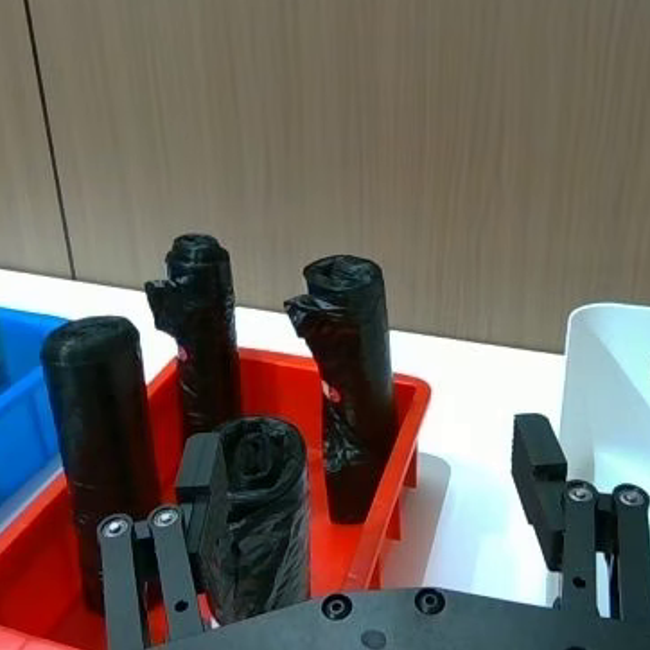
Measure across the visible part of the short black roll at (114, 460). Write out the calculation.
True size ≈ 4.2 cm
Edge pixels: (65, 470), (153, 454)
Apparent size = √((153 − 65)² + (470 − 454)²) = 89 px
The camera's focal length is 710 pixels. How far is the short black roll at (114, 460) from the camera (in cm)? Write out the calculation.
Depth = focal length × true size / apparent size = 710 × 4.2 / 89 = 33.5 cm
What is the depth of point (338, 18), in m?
0.581
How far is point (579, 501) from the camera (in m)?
0.135
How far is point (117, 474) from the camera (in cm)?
34.5
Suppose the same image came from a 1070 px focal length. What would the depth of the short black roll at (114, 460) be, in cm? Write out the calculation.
Depth = focal length × true size / apparent size = 1070 × 4.2 / 89 = 50.5 cm
